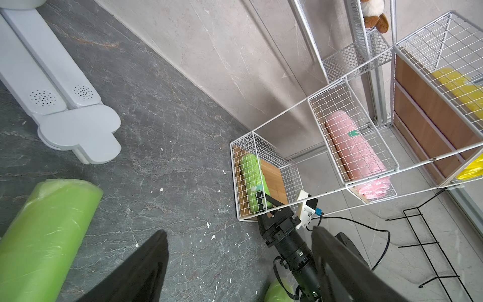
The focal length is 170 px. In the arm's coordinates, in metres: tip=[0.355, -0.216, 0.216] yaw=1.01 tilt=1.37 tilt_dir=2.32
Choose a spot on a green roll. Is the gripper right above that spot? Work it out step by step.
Green roll: pixel (41, 241)
Going straight down, the gripper lands at: (99, 279)
Gap right in the image: about -0.066 m
Gap up in the image: about 0.014 m
Image right, in the arm's axes = (cos(yaw), sin(yaw)) = (cos(1.01), sin(1.01)) = (0.532, 0.847)
Image up, in the arm's axes = (-sin(yaw), cos(yaw)) = (-0.847, 0.532)
Move = gap right * image right + gap up * image up = -0.066 * (0.532, 0.847) + 0.014 * (-0.847, 0.532) = (-0.047, -0.048) m
Goal = tip + move = (0.355, -0.216) + (-0.047, -0.048) = (0.308, -0.264) m
Distance to move = sqrt((-0.047)^2 + (-0.048)^2) = 0.067 m
Lined up (within 0.02 m)? 0.067 >= 0.02, so no
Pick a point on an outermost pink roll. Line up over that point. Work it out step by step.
Outermost pink roll: pixel (359, 158)
Going straight down, the gripper lands at: (99, 279)
Gap right in the image: about 0.222 m
Gap up in the image: about 0.156 m
Image right, in the arm's axes = (cos(yaw), sin(yaw)) = (cos(1.01), sin(1.01)) = (0.532, 0.847)
Image up, in the arm's axes = (-sin(yaw), cos(yaw)) = (-0.847, 0.532)
Move = gap right * image right + gap up * image up = 0.222 * (0.532, 0.847) + 0.156 * (-0.847, 0.532) = (-0.014, 0.271) m
Goal = tip + move = (0.355, -0.216) + (-0.014, 0.271) = (0.341, 0.055) m
Distance to move = sqrt((-0.014)^2 + 0.271^2) = 0.271 m
Already lined up (within 0.02 m)? 0.271 >= 0.02, so no
